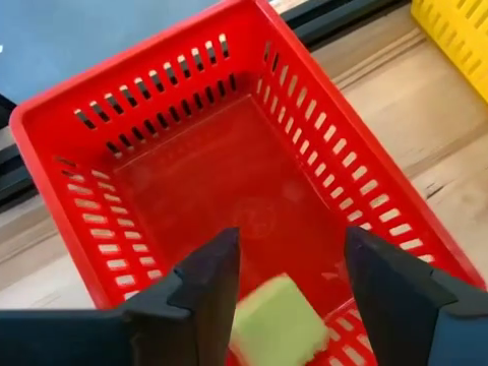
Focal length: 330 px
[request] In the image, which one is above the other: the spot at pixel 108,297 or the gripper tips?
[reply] the gripper tips
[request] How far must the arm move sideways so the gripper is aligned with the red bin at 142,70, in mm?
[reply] left by 63 mm
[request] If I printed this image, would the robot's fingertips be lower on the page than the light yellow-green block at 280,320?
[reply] no
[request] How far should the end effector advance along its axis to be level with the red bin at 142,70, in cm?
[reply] approximately 5.1 cm
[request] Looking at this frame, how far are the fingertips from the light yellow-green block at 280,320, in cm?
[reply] approximately 3.1 cm
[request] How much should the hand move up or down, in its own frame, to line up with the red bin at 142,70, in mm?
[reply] up by 54 mm
